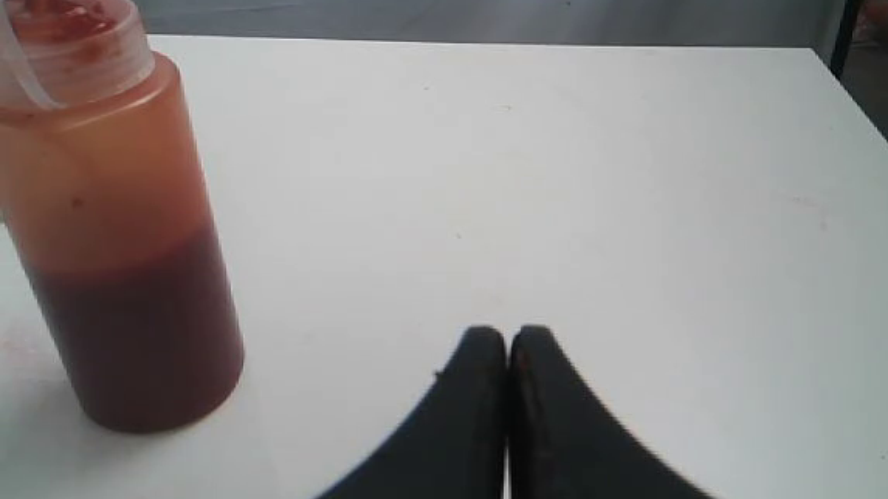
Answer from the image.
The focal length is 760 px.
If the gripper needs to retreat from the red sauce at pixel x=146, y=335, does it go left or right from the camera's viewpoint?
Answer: right
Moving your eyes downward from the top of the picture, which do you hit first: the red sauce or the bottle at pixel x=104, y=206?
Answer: the bottle
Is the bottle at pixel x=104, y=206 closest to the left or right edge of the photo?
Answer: left
